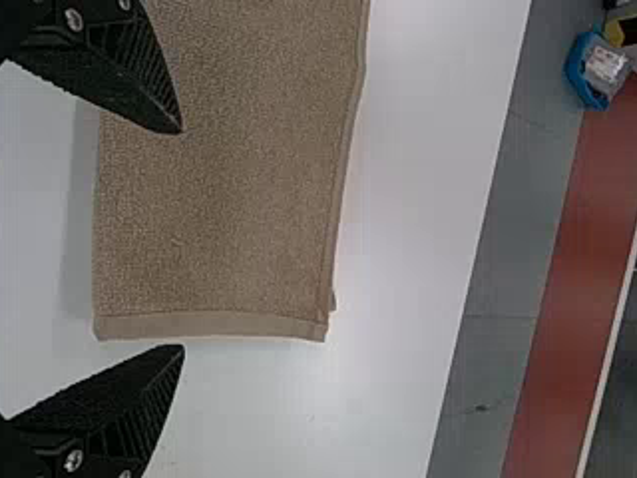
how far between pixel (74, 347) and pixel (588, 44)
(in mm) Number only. 2118
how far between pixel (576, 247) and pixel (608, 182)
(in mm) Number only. 414
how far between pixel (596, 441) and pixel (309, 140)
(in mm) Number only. 3175
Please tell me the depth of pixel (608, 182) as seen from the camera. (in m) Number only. 2.139
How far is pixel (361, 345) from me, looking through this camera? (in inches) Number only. 14.6
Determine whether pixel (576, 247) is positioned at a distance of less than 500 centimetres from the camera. yep
